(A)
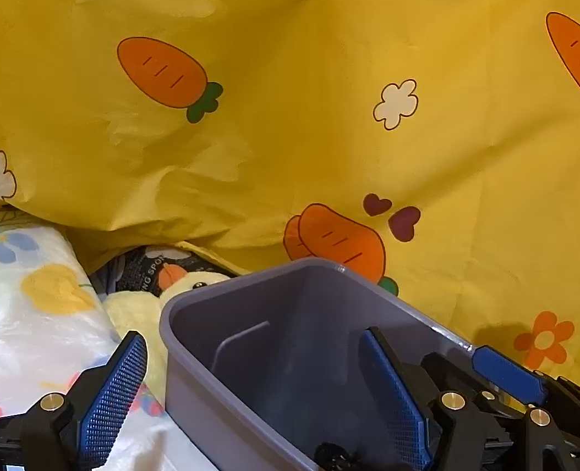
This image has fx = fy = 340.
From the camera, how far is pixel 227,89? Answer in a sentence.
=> It's about 17.5 inches away.
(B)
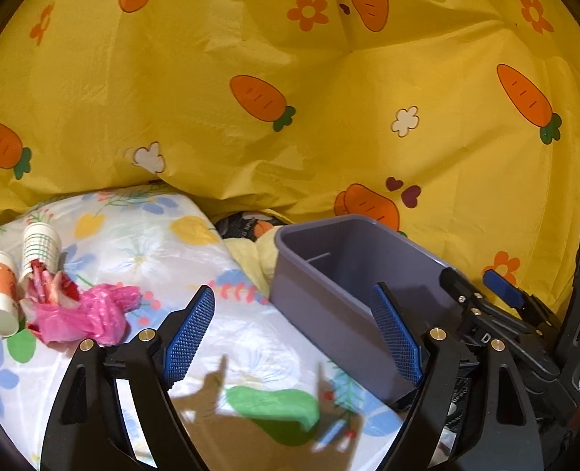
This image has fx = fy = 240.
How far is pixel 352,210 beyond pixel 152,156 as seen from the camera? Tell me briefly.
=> 7.9 inches behind.
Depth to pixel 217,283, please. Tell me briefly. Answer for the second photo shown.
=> Roughly 10.6 inches from the viewpoint.
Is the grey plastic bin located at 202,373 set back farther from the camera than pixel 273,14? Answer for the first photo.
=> Nope.
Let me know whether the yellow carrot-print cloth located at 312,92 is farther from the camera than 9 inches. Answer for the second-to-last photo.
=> Yep.
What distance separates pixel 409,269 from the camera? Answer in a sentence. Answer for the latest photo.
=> It's about 13.8 inches away.
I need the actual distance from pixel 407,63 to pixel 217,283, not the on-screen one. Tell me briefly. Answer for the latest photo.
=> Approximately 20.5 inches.
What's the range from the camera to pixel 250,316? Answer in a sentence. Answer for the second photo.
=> It's 9.5 inches away.
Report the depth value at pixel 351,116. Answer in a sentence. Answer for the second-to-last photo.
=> I'd estimate 16.4 inches.
